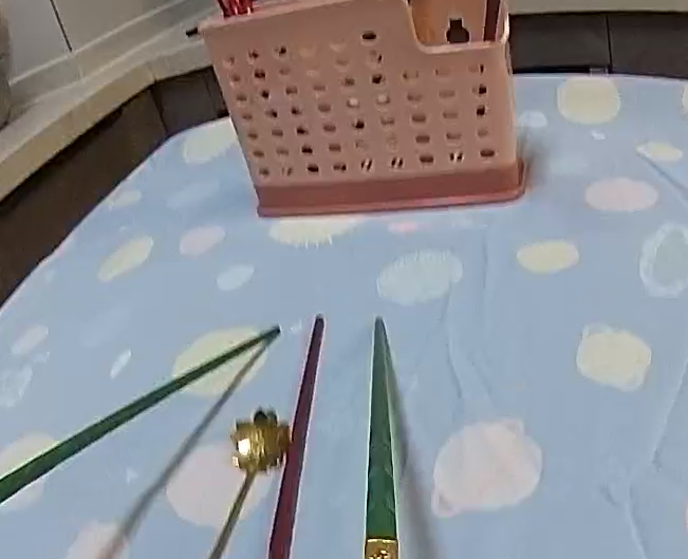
Estimate the distance from the camera to the pink perforated utensil holder near 370,100. Answer: approx. 39.2 centimeters
Estimate the depth separation of the spot at 133,366 relative to the dark red chopstick near 292,471. Answer: approx. 9.5 centimeters
Depth-wise, which is further back, the spot at 132,310 or the spot at 421,330? Answer: the spot at 132,310
Which is further into the scene, the spot at 57,34 or the spot at 370,369? Answer: the spot at 57,34
How far from the camera would you say the spot at 440,390 is? Answer: approx. 27.7 centimeters
what is distance of the spot at 410,289 to the camera Answer: approx. 34.8 centimeters
Straight-line distance, the dark red chopstick near 292,471 to the pink perforated utensil holder near 370,100? Answer: approx. 23.4 centimeters
